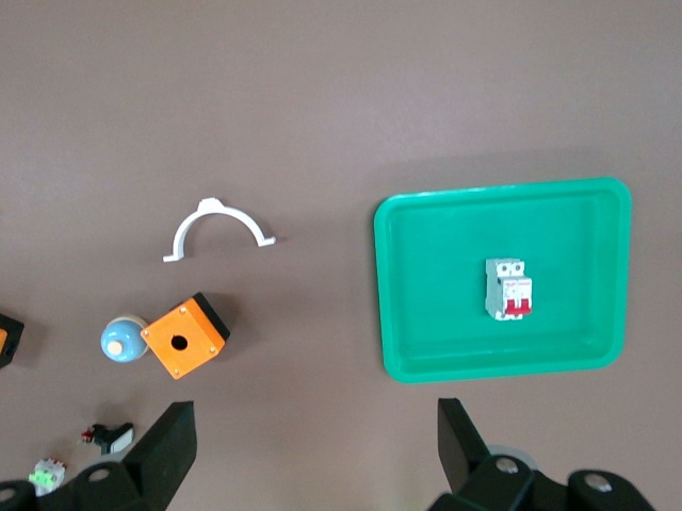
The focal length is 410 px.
Tell me how wide the tray is. Reply in plain English.
Roughly 32.7 cm.
The tray is how far from the camera? Reply in plain English.
Roughly 55.7 cm from the viewpoint.
